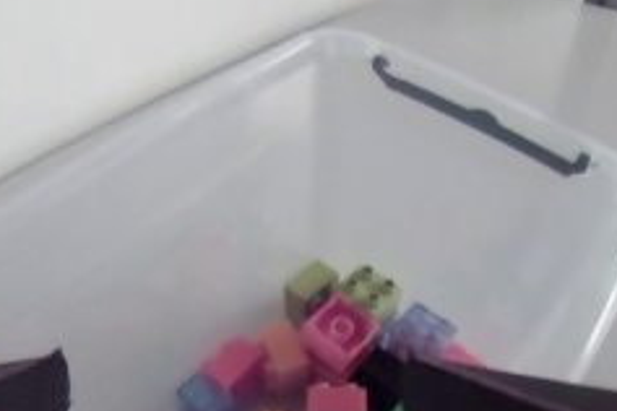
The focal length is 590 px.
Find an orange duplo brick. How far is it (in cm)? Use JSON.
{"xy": [285, 349], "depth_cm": 32.4}
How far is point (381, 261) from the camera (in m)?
0.35
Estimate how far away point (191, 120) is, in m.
0.25
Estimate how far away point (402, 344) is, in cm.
31.6
